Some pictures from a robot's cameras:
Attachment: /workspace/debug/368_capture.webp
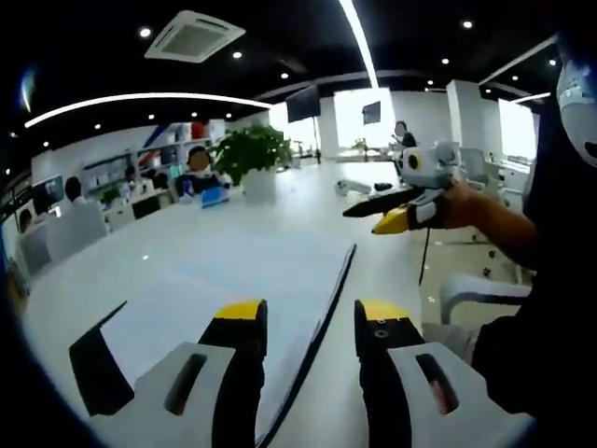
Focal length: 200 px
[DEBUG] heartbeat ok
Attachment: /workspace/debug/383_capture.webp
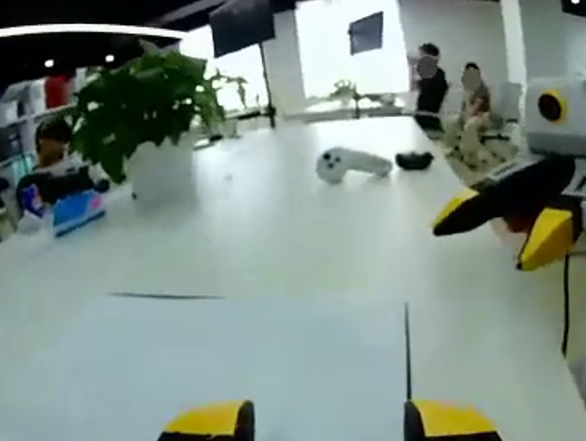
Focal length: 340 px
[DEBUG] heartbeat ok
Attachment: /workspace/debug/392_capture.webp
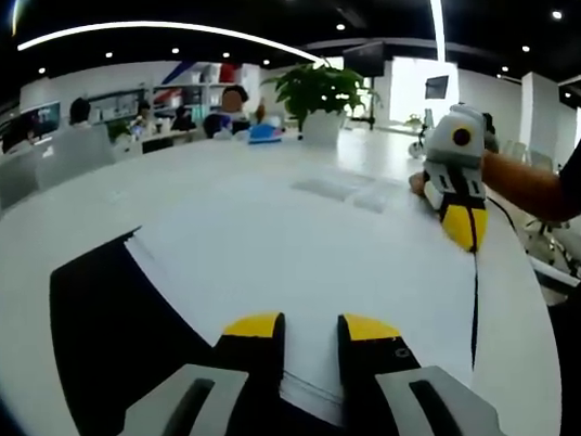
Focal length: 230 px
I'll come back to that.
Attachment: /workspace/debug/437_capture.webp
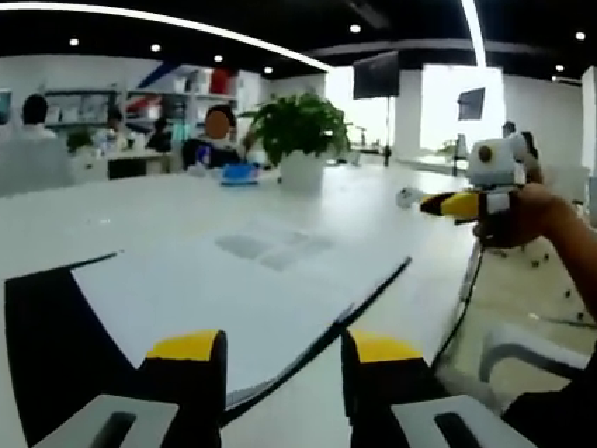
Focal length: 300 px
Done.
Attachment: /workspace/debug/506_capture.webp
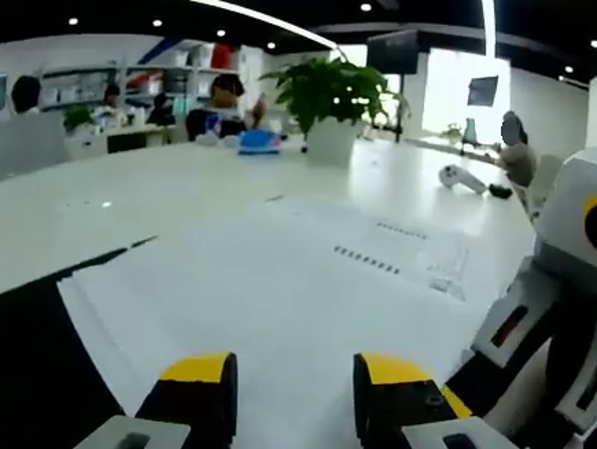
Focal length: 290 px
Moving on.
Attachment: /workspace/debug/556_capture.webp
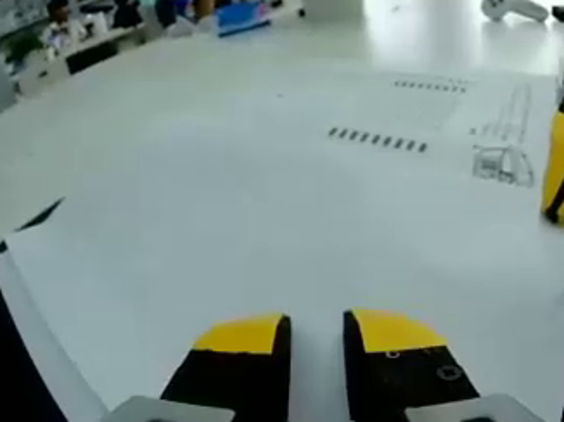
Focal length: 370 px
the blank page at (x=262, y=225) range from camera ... 0.6ft
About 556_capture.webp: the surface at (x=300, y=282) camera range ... 0.5ft
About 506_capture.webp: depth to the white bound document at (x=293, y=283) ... 0.7ft
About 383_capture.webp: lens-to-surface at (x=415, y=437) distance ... 0.3ft
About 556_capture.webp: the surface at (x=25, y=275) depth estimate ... 0.6ft
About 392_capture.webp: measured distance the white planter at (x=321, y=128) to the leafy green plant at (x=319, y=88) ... 0.5ft
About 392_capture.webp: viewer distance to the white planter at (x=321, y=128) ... 2.5ft
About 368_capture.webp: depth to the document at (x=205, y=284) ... 0.9ft
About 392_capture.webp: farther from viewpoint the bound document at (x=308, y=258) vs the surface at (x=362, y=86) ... The surface at (x=362, y=86)
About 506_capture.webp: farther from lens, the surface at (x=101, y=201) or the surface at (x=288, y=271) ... The surface at (x=101, y=201)
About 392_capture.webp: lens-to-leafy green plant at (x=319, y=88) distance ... 2.2ft
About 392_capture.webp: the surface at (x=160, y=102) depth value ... 12.8ft
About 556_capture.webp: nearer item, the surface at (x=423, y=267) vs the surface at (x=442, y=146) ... The surface at (x=423, y=267)
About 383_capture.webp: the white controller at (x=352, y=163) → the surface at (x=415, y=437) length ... 1.7ft
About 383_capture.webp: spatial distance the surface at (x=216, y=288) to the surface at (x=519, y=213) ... 0.9ft
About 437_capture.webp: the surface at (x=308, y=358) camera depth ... 0.7ft
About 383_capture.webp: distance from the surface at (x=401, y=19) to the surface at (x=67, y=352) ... 18.8ft
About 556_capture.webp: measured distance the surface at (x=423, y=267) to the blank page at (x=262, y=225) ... 0.3ft
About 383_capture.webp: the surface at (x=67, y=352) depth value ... 0.7ft
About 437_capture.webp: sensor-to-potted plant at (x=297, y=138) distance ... 2.8ft
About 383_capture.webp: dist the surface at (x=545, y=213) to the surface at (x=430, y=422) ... 0.5ft
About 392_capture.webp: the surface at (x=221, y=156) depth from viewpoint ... 2.0ft
